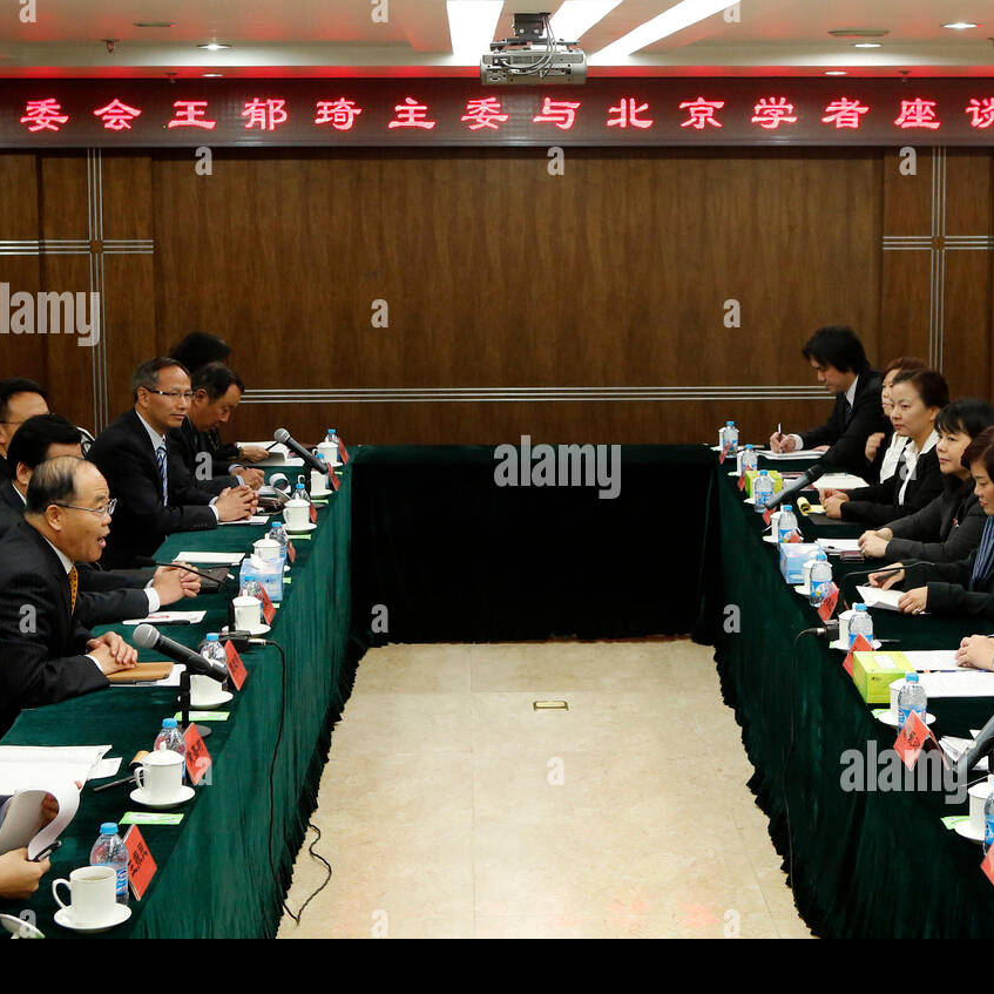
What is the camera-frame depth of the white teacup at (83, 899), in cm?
248.4
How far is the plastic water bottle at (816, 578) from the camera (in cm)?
457.0
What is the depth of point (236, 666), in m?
3.719
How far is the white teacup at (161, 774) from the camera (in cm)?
296.5
